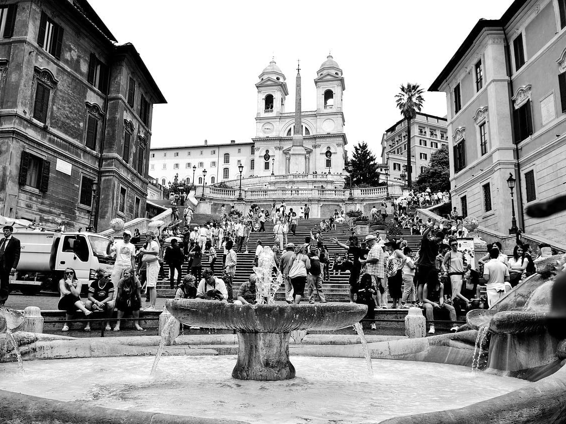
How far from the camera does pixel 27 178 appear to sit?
23.4m

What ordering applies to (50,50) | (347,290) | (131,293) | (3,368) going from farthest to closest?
(50,50), (347,290), (131,293), (3,368)

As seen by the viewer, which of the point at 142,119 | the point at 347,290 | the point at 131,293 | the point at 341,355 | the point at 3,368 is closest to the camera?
the point at 3,368

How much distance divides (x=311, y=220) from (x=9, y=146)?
904 inches

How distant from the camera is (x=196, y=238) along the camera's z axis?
73.5 feet

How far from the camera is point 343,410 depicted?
4171 mm

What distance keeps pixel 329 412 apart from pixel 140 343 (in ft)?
14.5

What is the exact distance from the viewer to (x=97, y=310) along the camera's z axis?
10.9 metres

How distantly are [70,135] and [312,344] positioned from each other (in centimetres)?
2343

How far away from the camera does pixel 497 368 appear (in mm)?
5812

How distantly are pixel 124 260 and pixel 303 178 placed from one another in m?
55.7

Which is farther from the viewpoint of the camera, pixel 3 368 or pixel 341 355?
pixel 341 355

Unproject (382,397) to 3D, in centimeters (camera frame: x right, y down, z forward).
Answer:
(98, 184, 476)

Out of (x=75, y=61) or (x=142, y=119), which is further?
(x=142, y=119)

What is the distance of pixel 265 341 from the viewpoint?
5.82 metres

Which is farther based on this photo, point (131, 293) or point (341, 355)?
point (131, 293)

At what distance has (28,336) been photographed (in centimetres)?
687

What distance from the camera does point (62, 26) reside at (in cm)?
2642

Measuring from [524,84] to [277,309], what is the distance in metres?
25.6

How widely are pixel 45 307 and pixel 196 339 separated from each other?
8.06 meters

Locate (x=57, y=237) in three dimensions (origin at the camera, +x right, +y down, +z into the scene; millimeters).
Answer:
(-8027, 900, 16974)

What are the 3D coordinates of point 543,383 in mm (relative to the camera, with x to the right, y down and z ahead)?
(1742, 1147, 3226)

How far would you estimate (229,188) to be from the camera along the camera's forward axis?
54394 mm
